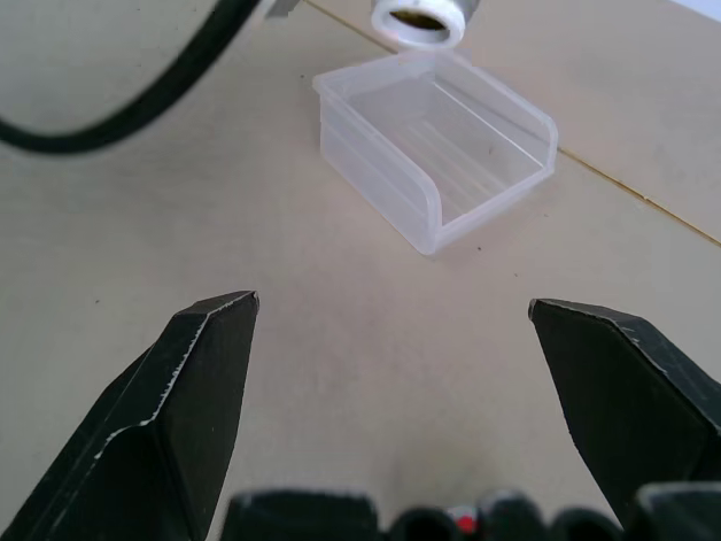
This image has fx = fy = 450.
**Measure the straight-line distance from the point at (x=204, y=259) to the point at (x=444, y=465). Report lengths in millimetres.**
approx 131 millimetres

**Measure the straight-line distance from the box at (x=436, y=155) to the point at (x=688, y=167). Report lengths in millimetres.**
approx 189 millimetres

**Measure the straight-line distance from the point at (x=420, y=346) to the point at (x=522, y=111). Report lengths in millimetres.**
approx 146 millimetres

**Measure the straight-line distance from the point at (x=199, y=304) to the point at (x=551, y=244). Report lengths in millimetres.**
approx 209 millimetres

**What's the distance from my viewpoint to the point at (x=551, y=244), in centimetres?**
Roughly 24.5 centimetres.

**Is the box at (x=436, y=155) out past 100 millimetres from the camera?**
yes

